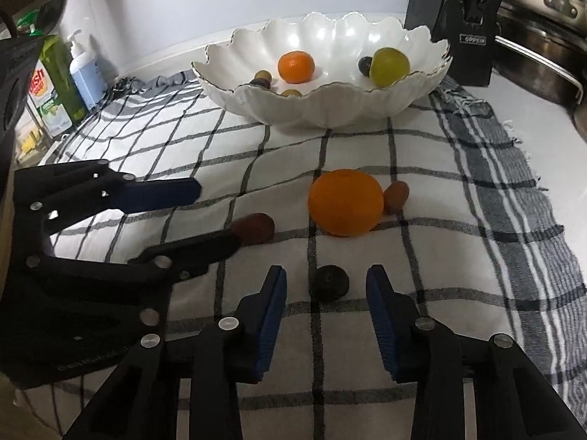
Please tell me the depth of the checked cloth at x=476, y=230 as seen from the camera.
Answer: Approximately 16.8 cm.
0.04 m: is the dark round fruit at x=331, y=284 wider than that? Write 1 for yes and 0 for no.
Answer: 0
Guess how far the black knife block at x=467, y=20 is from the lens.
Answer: Approximately 24.9 cm.
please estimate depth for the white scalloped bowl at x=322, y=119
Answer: Approximately 20.7 cm.
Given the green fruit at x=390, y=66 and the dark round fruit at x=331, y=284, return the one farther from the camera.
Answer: The green fruit.
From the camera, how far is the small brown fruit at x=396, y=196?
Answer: Approximately 18.0 cm.
